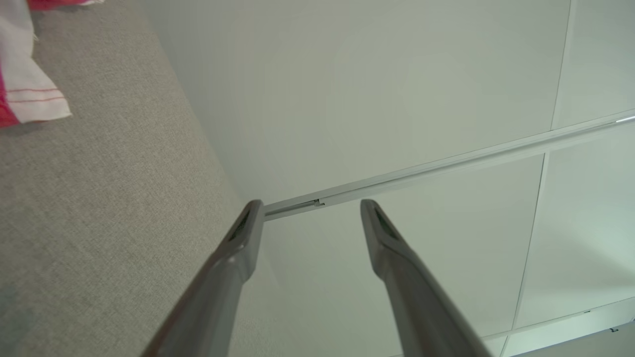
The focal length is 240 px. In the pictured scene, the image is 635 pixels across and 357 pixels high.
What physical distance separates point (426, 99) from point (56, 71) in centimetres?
70.9

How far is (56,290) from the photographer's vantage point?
127mm

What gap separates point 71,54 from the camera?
173 mm

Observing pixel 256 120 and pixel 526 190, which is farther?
pixel 526 190

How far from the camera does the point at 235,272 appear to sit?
0.075 m

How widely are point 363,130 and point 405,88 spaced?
149 millimetres

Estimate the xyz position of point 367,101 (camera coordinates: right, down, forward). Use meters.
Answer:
(0.131, -0.235, 0.646)

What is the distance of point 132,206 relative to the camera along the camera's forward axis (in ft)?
0.637

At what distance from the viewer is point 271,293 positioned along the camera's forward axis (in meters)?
0.466

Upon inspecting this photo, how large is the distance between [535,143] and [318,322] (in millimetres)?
1042

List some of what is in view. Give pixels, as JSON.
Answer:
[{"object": "garment", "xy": [30, 93]}]

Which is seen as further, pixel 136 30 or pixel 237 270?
pixel 136 30

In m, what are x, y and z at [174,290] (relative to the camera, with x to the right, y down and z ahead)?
(-0.129, 0.091, 0.214)

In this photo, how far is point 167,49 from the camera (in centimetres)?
54.6

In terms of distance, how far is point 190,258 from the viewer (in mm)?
249

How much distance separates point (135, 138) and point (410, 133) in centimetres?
65.6

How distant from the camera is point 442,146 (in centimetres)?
72.5

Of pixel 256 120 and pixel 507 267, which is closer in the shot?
pixel 256 120
